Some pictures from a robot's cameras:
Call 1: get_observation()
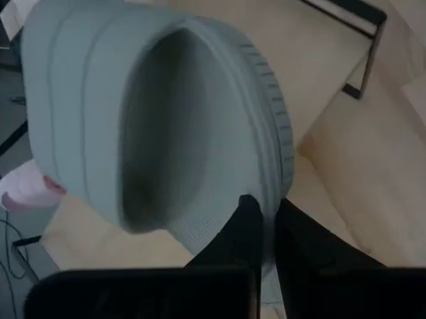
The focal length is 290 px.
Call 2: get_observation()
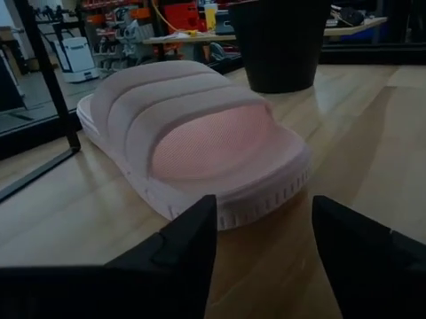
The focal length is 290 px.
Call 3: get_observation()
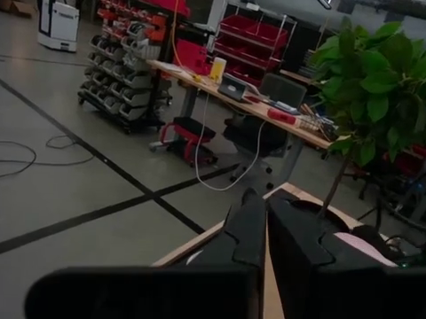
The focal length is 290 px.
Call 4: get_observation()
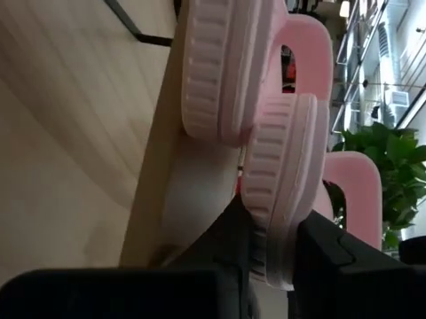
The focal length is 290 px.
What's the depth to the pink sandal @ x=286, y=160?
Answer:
Looks like 8.5 centimeters.
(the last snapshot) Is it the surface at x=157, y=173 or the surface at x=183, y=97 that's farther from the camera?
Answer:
That would be the surface at x=157, y=173.
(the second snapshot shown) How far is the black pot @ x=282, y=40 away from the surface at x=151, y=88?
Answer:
The distance is about 19.8 centimeters.
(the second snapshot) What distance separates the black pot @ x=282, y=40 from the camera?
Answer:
30.8 centimeters, roughly.
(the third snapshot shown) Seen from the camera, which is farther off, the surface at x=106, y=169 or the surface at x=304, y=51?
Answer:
The surface at x=304, y=51 is deeper.
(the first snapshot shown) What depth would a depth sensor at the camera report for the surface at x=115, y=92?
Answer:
About 11.6 centimeters.
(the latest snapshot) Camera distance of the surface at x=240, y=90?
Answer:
8.8 centimeters or so.
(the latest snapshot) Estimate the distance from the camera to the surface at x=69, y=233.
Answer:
About 29.7 centimeters.
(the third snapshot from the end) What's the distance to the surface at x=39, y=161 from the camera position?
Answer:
Its depth is about 25.8 centimeters.
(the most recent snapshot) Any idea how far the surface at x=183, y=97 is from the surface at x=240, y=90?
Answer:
Best guess: 1.9 centimeters.
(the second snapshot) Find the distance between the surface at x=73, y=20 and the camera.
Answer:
531.3 centimeters, roughly.
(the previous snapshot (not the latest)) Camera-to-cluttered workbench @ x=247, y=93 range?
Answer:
About 222.2 centimeters.
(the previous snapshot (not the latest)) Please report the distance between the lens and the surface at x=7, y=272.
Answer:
133.9 centimeters from the camera.
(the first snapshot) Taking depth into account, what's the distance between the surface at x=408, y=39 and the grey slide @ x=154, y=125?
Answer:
33.9 centimeters or so.
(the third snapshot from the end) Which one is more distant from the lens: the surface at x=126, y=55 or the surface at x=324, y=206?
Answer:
The surface at x=126, y=55, it's more distant.
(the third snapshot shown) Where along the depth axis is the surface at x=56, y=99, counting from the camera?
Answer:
It's 340.1 centimeters away.
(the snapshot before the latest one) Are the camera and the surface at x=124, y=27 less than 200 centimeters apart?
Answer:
nope
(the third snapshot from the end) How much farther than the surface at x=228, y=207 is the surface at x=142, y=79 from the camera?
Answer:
Looks like 4.8 centimeters.
